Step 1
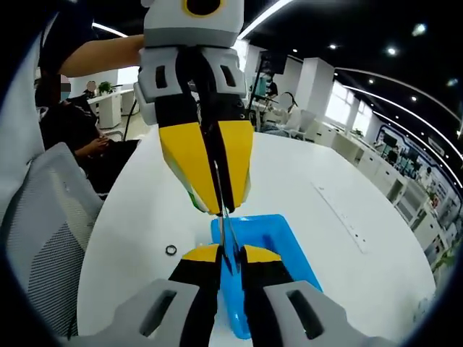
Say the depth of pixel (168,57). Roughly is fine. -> 0.08 m.
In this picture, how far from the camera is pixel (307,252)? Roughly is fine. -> 0.24 m.
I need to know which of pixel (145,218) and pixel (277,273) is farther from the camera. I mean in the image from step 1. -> Pixel (145,218).
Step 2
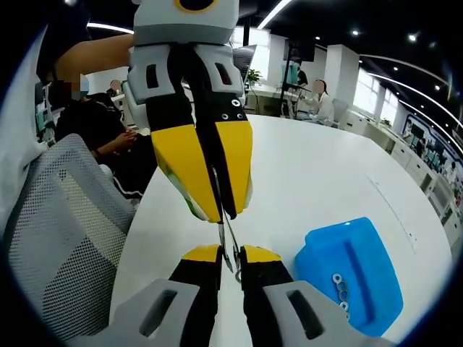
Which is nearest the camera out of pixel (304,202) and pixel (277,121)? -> Pixel (304,202).
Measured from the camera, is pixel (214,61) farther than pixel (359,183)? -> No.
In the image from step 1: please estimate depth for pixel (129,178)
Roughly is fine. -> 0.31 m.
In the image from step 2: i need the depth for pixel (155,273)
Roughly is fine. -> 0.13 m.
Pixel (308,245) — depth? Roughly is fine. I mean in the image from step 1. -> 0.26 m.
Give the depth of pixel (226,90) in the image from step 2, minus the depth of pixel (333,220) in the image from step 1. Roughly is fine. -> -0.25 m.
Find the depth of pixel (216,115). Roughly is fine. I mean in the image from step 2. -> 0.07 m.
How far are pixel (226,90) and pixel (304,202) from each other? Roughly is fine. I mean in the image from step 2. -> 0.23 m.
